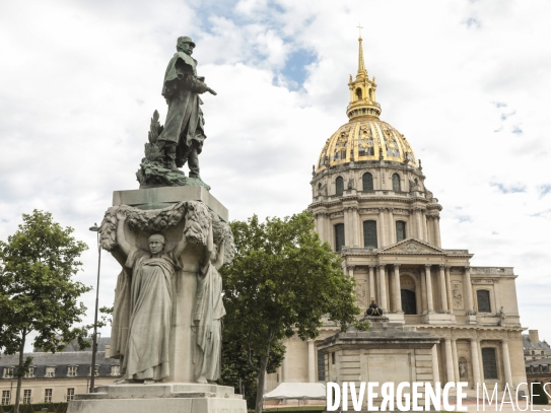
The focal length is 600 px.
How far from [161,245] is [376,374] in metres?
20.3

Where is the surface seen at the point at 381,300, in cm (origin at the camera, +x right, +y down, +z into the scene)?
(1290, 1154, 7265)

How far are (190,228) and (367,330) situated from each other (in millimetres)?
21482

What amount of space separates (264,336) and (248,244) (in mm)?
4826

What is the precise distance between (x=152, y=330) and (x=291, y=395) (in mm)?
38360

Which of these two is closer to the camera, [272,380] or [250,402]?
[250,402]

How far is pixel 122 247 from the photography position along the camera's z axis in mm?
7367

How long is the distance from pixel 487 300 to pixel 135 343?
258 ft

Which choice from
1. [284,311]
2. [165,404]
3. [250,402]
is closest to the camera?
[165,404]

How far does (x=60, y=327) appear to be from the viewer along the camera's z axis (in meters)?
30.3

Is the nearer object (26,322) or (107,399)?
(107,399)

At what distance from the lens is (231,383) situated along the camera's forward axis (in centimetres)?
4203

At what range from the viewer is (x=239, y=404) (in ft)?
24.6

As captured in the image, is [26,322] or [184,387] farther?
[26,322]

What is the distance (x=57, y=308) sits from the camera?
1188 inches

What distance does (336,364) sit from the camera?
87.9 feet

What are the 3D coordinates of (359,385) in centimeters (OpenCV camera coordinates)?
(362, 768, 2556)

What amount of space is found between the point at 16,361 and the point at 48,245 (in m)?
47.9

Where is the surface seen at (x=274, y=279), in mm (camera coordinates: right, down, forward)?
(-49, 3603, 29396)

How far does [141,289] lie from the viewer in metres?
7.19

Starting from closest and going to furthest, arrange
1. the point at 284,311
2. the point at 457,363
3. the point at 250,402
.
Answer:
1. the point at 284,311
2. the point at 250,402
3. the point at 457,363

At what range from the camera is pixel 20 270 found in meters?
30.1

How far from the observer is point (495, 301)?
78.4 metres
